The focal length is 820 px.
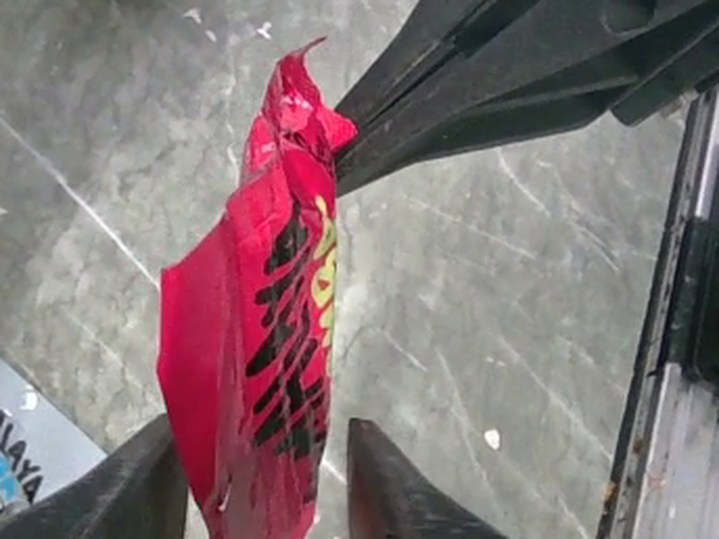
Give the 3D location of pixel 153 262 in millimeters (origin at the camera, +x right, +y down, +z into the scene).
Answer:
(-102, -3, 402)

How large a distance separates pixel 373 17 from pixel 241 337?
0.437m

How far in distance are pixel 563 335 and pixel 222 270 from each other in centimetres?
39.1

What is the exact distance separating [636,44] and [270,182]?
9.9 cm

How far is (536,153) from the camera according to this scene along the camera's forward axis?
20.73 inches

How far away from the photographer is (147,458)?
0.373 ft

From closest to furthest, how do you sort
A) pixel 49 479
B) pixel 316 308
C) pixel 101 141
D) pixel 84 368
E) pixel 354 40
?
pixel 316 308
pixel 49 479
pixel 84 368
pixel 101 141
pixel 354 40

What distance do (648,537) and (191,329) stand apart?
15.91 inches

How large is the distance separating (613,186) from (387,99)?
0.393 m

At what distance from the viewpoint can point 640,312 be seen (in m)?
0.507

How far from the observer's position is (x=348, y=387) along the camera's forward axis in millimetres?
414

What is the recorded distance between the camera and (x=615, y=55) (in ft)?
0.608

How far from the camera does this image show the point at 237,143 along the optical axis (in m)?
0.448

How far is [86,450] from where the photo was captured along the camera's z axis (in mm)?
343

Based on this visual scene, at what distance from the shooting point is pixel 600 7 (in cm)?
15.5

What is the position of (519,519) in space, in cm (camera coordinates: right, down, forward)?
(8.2, 12.9, 42.0)

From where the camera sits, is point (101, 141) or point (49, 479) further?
point (101, 141)

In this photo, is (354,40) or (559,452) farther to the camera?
(354,40)

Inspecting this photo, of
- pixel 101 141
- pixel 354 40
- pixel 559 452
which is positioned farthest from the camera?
pixel 354 40

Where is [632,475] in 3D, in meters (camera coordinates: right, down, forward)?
(0.153, 0.116, 0.462)

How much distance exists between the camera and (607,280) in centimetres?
50.7

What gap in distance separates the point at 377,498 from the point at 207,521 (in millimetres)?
36

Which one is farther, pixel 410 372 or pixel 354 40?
pixel 354 40
